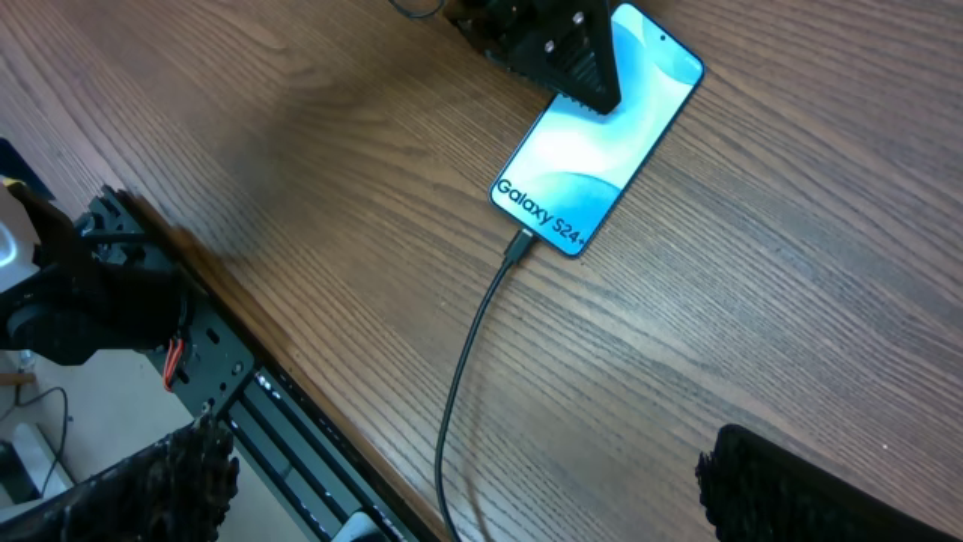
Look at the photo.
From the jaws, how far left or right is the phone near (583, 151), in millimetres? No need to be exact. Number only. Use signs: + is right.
70
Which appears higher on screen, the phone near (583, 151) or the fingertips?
the phone near (583, 151)
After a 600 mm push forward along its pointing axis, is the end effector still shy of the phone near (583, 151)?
no
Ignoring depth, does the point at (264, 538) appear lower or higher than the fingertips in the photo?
lower
